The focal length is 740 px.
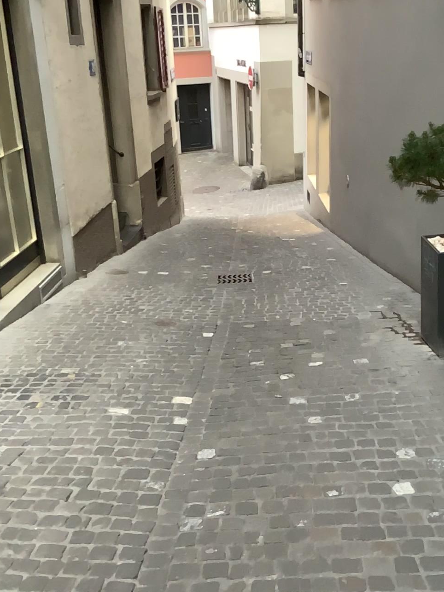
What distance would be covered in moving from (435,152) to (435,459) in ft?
7.03

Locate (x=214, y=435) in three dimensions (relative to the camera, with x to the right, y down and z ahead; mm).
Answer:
(-34, 707, 3731)

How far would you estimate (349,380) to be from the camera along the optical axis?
438 cm

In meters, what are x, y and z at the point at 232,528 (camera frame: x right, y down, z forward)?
(0.04, 0.90, 2.84)

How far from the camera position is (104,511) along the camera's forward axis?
119 inches

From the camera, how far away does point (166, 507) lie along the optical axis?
303 centimetres

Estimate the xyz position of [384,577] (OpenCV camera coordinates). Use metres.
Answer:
(0.55, 0.95, 2.44)

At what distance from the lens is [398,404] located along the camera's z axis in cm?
395

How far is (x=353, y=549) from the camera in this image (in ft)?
8.61

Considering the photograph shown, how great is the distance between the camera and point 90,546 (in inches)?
109

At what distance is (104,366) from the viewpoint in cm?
480

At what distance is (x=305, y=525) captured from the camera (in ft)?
9.26

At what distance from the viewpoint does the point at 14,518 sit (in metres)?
2.97
